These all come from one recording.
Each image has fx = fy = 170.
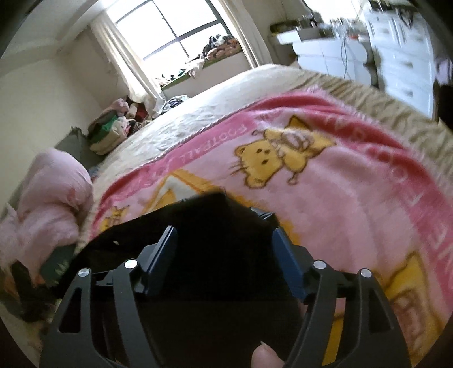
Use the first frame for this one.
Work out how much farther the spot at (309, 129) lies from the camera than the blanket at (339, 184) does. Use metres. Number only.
0.124
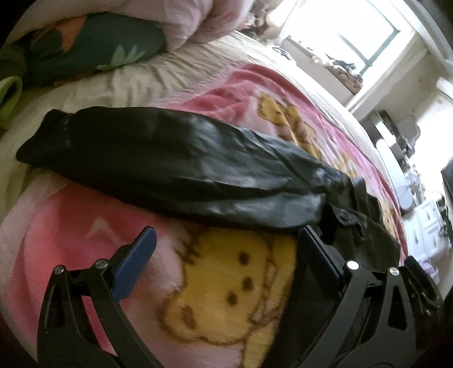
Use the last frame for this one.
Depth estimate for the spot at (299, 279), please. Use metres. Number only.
0.170
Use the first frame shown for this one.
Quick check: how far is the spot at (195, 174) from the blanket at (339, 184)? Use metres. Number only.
0.335
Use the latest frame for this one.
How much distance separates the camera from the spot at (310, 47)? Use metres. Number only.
1.849
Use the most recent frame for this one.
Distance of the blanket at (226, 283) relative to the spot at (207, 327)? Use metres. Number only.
0.047
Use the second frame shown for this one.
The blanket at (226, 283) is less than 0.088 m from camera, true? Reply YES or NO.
NO.
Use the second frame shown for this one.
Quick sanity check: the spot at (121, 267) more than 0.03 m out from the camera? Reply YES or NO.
YES.
